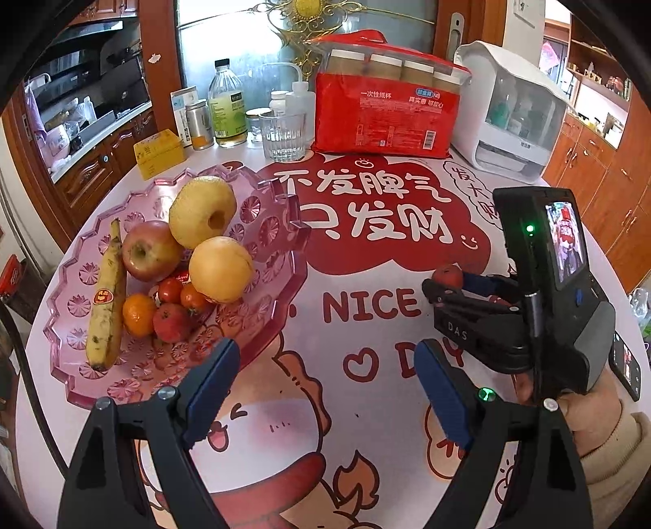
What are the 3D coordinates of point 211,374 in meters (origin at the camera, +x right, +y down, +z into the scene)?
(-0.043, 0.038, 0.085)

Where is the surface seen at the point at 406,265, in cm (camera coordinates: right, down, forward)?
(8.7, -1.2, 25.7)

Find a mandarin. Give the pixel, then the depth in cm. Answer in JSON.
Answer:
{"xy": [138, 314], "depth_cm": 16.9}

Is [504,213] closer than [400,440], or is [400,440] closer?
[504,213]

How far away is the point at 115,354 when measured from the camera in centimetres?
13.8

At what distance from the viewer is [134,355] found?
166 millimetres

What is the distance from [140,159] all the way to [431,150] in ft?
1.878

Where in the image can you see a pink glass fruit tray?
[261,293]

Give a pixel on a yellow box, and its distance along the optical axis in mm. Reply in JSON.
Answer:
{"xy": [159, 153], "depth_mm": 367}

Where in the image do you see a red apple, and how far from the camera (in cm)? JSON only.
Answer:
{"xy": [149, 250], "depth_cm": 19.2}

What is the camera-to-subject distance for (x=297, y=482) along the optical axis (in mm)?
131

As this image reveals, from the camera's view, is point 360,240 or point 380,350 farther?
point 360,240

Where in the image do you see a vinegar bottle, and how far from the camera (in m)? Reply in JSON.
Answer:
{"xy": [228, 106], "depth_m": 0.377}

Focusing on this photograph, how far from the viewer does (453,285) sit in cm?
21.1

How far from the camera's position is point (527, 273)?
0.097 m

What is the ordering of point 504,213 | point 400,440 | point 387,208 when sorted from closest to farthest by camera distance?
1. point 504,213
2. point 400,440
3. point 387,208

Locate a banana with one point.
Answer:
(107, 301)

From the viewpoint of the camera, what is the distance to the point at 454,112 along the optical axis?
1.159ft

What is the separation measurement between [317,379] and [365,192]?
0.860 ft

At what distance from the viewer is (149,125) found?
4.022 ft

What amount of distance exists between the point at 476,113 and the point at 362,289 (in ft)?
1.444

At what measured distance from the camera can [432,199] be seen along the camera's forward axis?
13.43 inches

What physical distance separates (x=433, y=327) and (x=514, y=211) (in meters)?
0.140
